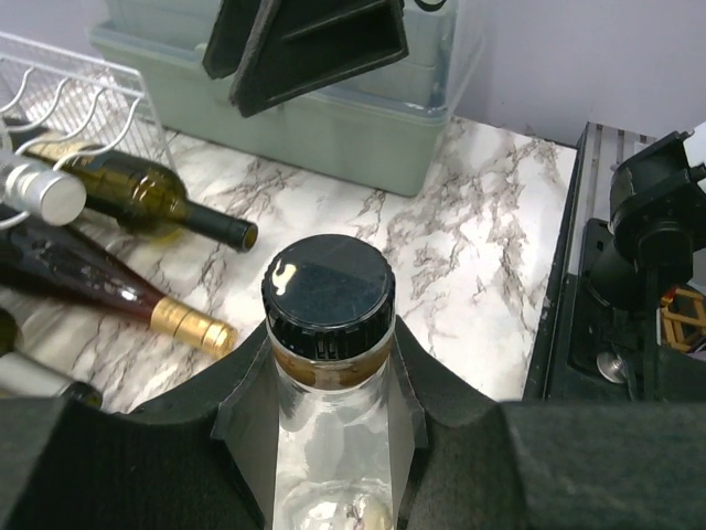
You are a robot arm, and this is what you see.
Between point x=150, y=382 and point x=485, y=246, the nearer to the camera turns out to be point x=150, y=382.
The estimated depth of point x=63, y=128 from the camera is 56 cm.
The actual distance between point x=150, y=382 and point x=485, y=246 is close to 34 cm.
